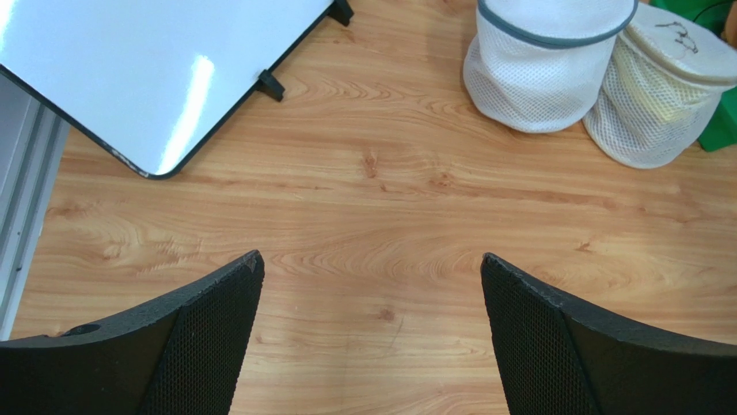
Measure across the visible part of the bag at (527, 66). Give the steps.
Actual size: about 16.3 cm
Endpoints: (463, 66), (606, 66)
Apparent size = 606 - 463 = 143 px
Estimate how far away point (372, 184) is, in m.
0.431
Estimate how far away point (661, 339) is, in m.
0.068
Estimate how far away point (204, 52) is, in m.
0.372
